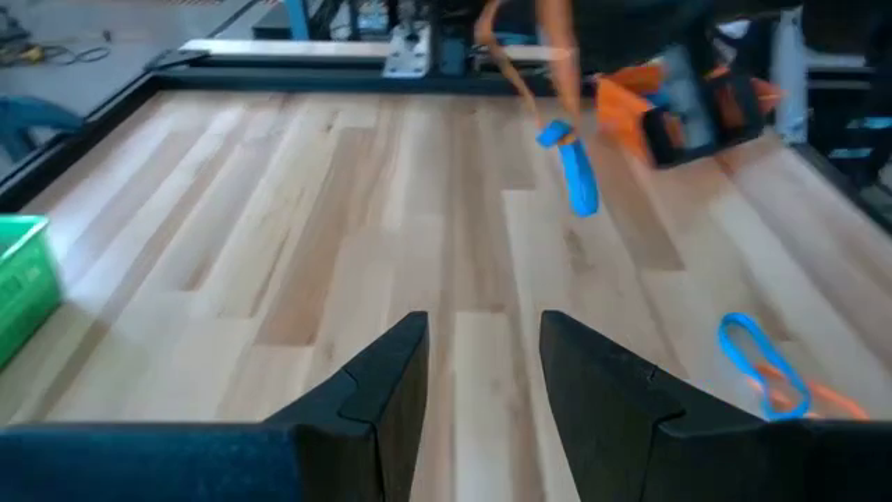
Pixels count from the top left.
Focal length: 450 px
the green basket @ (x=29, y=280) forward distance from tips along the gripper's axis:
15 cm
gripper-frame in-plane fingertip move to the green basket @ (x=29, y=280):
Left by 27 cm, then down by 5 cm
